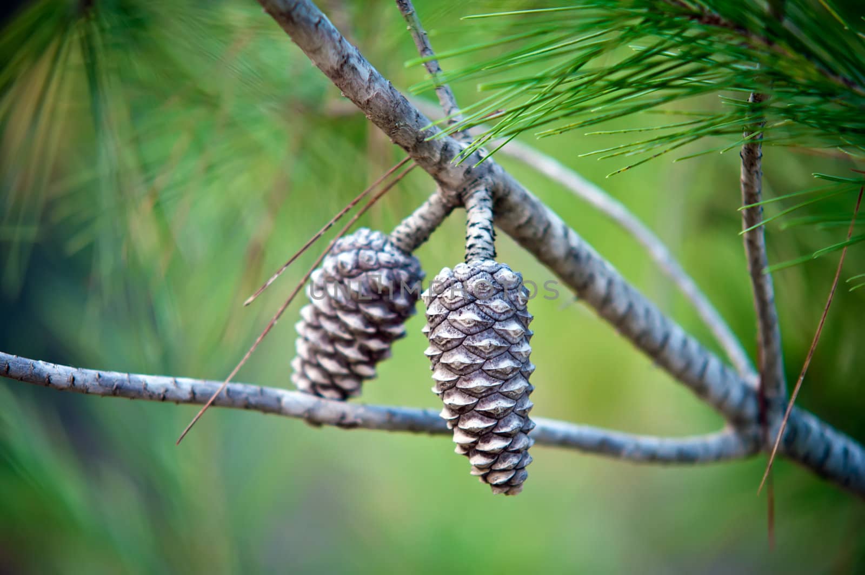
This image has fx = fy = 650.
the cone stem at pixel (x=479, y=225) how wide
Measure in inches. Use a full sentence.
To fit around the cone stem at pixel (x=479, y=225), the fingers should spread 0.3 inches.

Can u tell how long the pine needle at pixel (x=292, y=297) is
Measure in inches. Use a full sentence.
In the real world, the longest dimension of the pine needle at pixel (x=292, y=297) is about 4.9 inches.

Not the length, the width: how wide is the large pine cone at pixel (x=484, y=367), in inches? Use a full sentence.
The large pine cone at pixel (x=484, y=367) is roughly 1.1 inches across.

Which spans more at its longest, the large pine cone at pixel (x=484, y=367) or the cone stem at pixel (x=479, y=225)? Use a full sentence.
Between the cone stem at pixel (x=479, y=225) and the large pine cone at pixel (x=484, y=367), the bigger item is the large pine cone.

